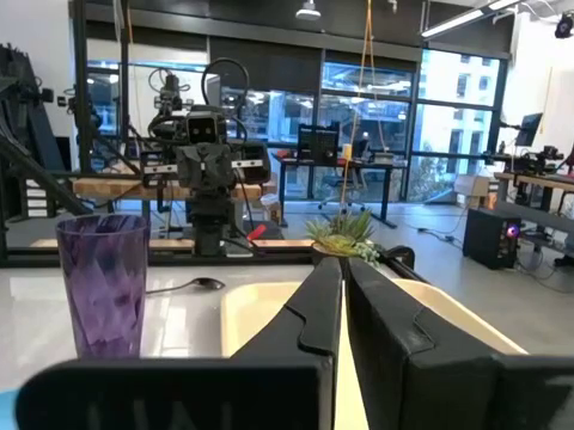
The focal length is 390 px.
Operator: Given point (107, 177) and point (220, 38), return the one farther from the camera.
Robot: point (220, 38)
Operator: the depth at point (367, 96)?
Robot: 16.3ft
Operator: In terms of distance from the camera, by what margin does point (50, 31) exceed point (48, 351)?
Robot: 9.5ft
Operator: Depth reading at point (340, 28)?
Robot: 15.6ft
